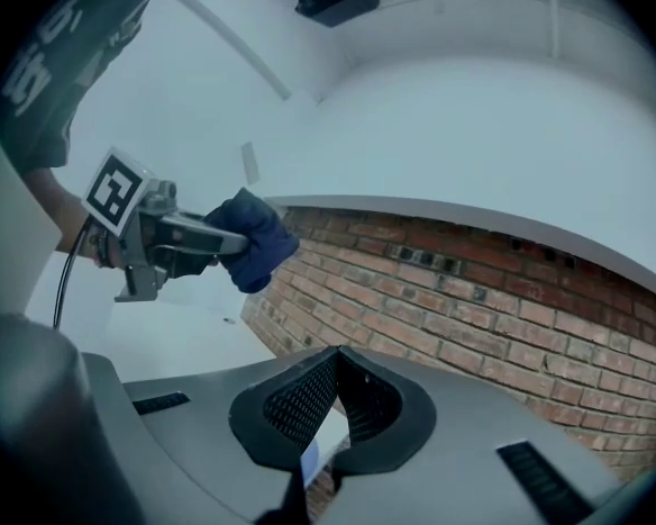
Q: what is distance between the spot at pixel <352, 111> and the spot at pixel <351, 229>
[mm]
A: 648 millimetres
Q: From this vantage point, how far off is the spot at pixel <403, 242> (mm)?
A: 525 millimetres
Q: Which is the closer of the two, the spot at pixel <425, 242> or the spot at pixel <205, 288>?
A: the spot at pixel <425, 242>
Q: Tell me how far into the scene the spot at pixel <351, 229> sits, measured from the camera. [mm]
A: 665 millimetres
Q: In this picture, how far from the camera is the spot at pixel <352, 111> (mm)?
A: 706 millimetres
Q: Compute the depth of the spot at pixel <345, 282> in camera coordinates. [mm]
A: 597 millimetres
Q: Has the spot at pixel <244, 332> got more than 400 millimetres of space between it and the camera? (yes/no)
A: yes
